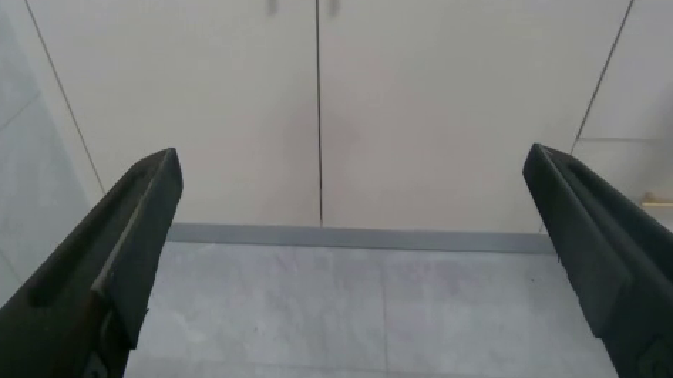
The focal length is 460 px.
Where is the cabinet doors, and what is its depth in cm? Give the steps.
Pixel: (465, 64)
Edges: (322, 77), (598, 77)
Span in the image = 598 - 322 = 276 px
True span ~ 42.2 cm
Distance from the camera = focal length * true span / span in the image = 460 * 42.2 / 276 = 70.3 cm
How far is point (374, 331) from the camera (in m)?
0.881
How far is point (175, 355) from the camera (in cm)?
84.3
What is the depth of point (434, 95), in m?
0.730
